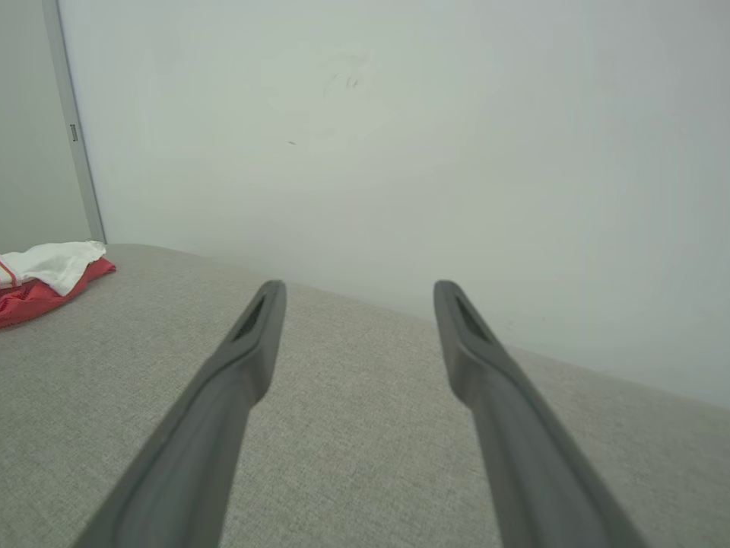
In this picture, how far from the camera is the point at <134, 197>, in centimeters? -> 85 centimeters
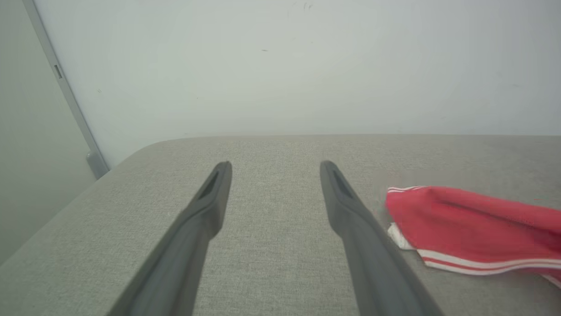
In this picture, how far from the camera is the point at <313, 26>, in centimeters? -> 54 centimeters
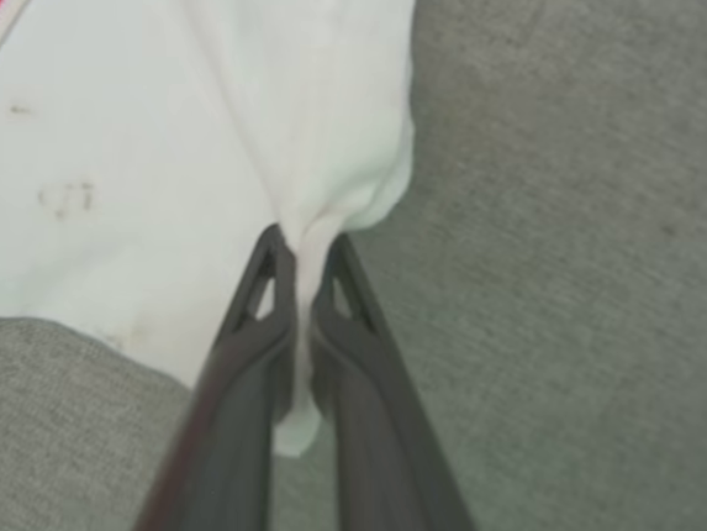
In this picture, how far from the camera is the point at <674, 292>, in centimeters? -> 14 centimeters
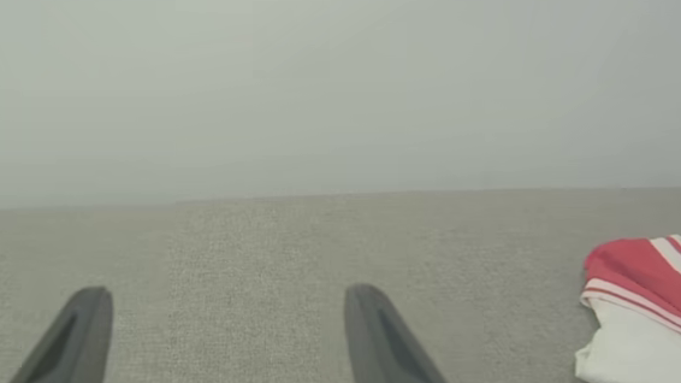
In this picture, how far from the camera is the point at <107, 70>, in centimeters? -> 61 centimeters
